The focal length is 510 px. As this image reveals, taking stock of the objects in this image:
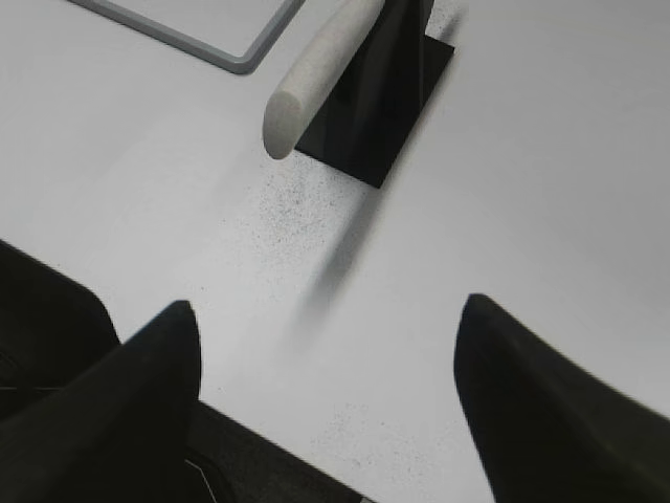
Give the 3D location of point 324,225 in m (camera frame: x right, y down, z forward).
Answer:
(-0.009, -0.005, 0.362)

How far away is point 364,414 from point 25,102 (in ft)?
1.09

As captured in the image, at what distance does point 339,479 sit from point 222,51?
322 mm

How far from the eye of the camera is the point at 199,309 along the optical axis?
1.085 ft

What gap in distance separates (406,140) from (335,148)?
0.07 metres

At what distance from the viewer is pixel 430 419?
0.31 m

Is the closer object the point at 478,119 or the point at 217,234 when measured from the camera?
the point at 217,234

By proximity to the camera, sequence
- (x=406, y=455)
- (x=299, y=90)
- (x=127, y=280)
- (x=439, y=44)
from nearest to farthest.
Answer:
1. (x=299, y=90)
2. (x=406, y=455)
3. (x=127, y=280)
4. (x=439, y=44)

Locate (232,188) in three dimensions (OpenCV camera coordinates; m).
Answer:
(-0.075, -0.032, 0.370)

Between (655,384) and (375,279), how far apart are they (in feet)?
0.62

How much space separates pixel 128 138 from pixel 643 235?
0.38 meters

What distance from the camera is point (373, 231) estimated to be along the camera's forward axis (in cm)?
36.4

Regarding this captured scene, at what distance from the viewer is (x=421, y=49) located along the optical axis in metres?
0.36

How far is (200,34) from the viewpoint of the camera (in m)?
0.42

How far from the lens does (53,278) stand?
13.00 inches

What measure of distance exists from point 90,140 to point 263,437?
0.798 ft

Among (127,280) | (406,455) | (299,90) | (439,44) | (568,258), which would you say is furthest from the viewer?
(439,44)

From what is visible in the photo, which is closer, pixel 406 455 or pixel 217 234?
pixel 406 455

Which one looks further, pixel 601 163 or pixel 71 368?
pixel 601 163

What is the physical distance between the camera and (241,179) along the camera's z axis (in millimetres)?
374

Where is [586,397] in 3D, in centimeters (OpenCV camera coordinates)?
(3.8, 2.5, 7.9)

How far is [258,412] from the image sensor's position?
307 mm

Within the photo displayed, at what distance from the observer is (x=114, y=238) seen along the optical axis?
0.35 metres
